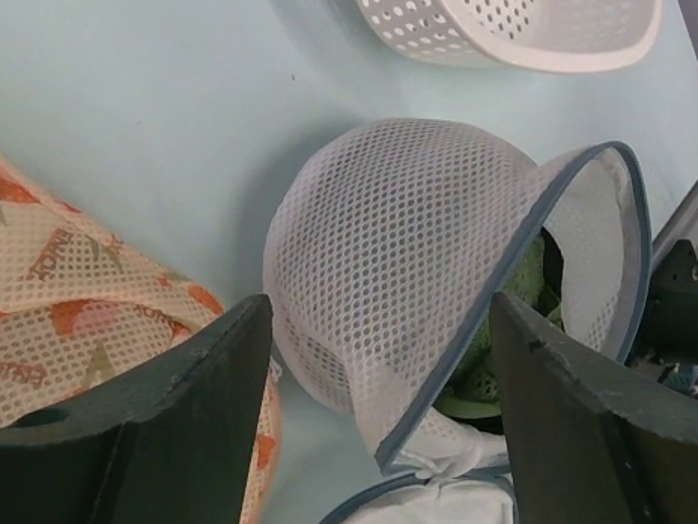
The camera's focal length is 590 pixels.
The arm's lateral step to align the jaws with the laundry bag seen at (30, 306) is 12.9 cm left.
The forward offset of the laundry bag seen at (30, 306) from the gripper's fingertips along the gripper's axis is 3.6 cm.
